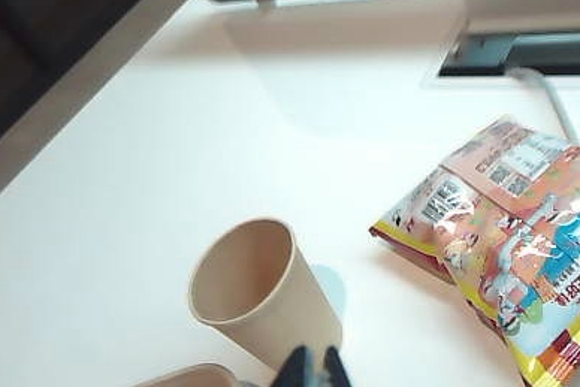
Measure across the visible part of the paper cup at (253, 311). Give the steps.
Real size ≈ 6.3 cm
Edge pixels: (219, 331), (314, 276)
Apparent size = √((314 − 219)² + (331 − 276)²) = 110 px
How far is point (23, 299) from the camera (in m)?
0.636
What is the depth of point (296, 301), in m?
0.410
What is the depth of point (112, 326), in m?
0.563
